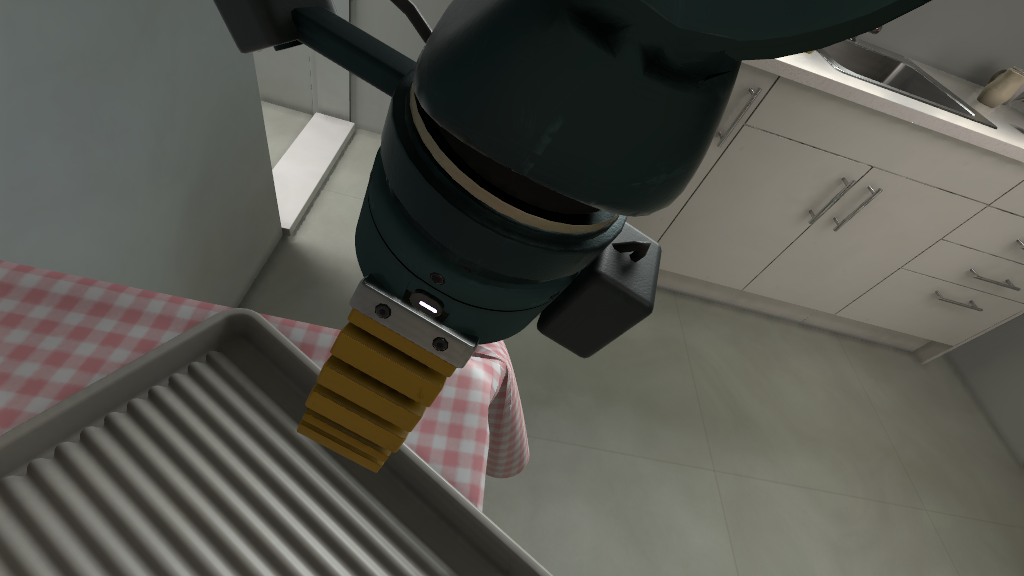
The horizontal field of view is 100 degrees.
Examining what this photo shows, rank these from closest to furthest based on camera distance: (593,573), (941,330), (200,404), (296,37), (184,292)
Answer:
(296,37) < (200,404) < (184,292) < (593,573) < (941,330)

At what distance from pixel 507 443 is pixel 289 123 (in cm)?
175.9

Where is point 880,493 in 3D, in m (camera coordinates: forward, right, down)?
(1.456, 1.229, 0.685)

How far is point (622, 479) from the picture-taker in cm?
124.0

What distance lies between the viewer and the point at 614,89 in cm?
7.1

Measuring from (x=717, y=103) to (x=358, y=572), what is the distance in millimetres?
391

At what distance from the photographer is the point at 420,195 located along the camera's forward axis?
0.097m

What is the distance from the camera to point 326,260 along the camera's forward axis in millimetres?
1437

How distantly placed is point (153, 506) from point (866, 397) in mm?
2205

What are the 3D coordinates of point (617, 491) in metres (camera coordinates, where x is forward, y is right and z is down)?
(1.214, 0.293, 0.566)

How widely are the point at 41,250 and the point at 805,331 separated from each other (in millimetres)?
2328

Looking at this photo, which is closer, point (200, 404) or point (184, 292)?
point (200, 404)

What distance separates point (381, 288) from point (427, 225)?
3.3 cm

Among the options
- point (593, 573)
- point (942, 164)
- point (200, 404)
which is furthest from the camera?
point (942, 164)

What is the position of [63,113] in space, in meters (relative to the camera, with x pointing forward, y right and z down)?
(0.592, -0.608, -0.237)

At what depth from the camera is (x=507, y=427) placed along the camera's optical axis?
0.606 metres

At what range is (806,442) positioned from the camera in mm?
1507

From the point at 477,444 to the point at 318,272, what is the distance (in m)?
1.158

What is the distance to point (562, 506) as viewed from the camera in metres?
1.148

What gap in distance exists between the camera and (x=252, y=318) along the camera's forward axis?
0.411m

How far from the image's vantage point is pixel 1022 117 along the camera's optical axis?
144.2 cm

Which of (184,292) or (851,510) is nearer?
(184,292)

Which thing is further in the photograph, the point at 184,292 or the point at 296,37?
the point at 184,292
